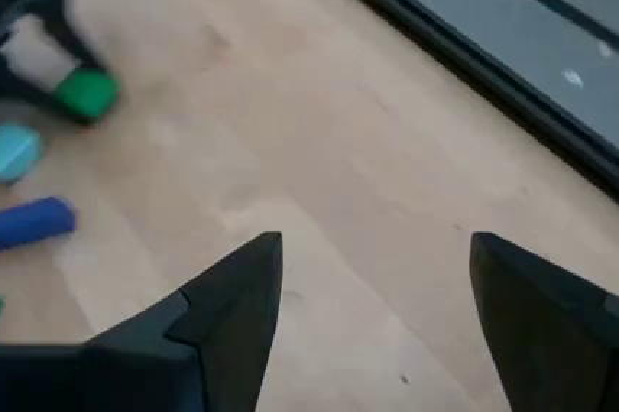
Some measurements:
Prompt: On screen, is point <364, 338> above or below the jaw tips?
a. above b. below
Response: b

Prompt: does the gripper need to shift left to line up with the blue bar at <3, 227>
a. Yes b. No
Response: a

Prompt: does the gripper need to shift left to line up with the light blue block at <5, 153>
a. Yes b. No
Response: a

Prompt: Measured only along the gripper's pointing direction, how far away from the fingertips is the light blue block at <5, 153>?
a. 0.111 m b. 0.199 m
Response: b

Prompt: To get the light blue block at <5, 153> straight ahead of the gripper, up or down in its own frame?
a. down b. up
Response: a

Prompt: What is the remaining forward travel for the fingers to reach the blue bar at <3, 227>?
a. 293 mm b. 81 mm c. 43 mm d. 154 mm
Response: d

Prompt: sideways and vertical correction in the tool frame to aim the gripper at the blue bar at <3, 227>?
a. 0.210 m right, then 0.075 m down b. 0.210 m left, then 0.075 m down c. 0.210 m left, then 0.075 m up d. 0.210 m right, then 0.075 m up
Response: b

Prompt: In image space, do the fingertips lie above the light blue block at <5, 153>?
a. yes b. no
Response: b

